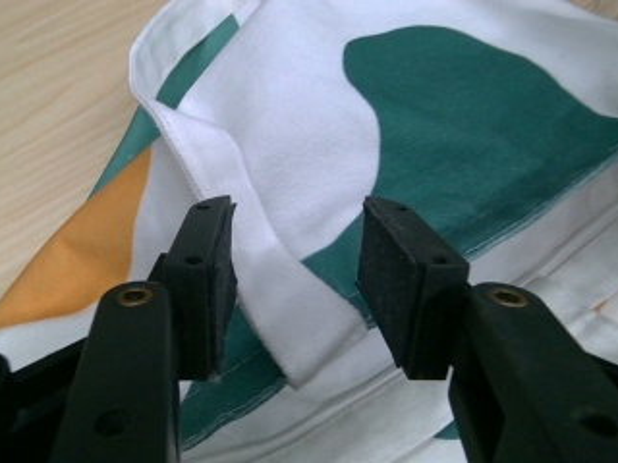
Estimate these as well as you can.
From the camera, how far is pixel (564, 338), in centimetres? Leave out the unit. 6.7
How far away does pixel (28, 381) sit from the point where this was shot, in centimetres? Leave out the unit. 6.1
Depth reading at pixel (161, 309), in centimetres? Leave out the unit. 6.8
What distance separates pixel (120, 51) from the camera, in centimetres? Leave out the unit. 25.9
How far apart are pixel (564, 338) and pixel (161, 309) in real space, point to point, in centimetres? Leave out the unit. 6.3
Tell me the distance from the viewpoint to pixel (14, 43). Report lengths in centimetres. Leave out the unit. 24.6
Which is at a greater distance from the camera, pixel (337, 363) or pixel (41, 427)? pixel (337, 363)
